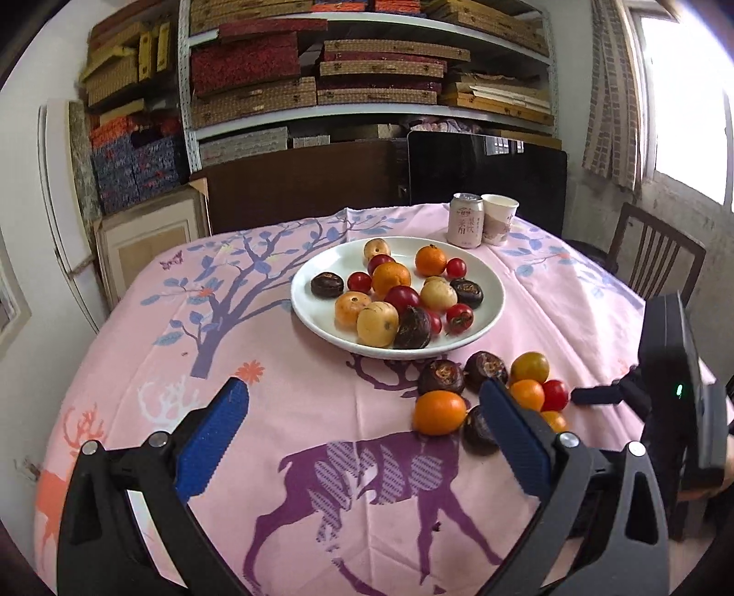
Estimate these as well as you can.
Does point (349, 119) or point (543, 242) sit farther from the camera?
Of the pair point (349, 119) and point (543, 242), the one farther out is point (349, 119).

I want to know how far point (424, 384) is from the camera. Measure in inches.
The estimated depth of point (424, 384) from the camera is 8.9 inches.

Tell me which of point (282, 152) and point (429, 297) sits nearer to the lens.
Looking at point (282, 152) and point (429, 297), the camera sits closer to point (429, 297).

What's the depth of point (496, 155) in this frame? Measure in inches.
From the viewpoint of this photo, point (496, 155) is 42.0 inches away.

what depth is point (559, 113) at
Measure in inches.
Point (559, 113) is at a depth of 42.5 inches.

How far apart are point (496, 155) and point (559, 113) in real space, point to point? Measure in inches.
The straight-line distance between point (496, 155) and point (559, 113) is 27.8 inches.

